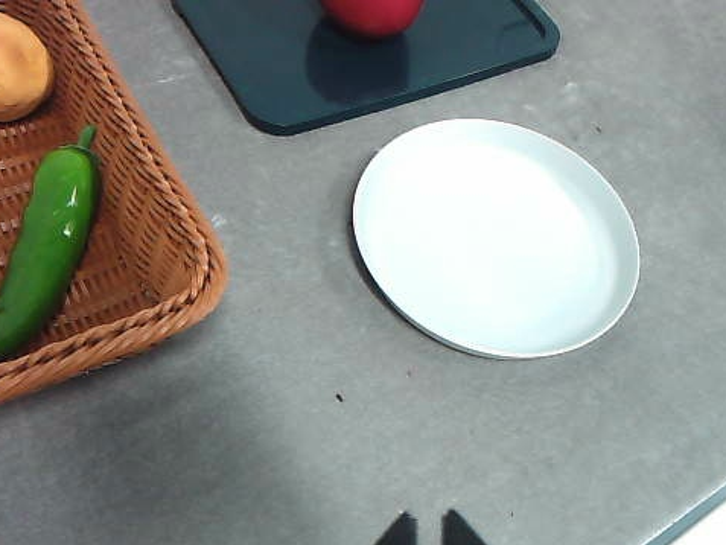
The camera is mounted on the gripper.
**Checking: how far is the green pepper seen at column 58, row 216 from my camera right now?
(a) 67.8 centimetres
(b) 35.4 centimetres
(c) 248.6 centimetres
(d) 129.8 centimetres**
(b)

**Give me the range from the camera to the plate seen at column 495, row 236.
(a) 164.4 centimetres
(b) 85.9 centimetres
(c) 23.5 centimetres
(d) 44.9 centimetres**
(d)

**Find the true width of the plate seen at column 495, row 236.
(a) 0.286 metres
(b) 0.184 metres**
(b)

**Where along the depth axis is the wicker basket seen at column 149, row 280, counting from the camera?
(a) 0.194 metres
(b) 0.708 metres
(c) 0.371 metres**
(c)

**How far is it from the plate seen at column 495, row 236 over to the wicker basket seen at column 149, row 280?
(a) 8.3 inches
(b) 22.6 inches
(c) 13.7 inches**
(a)

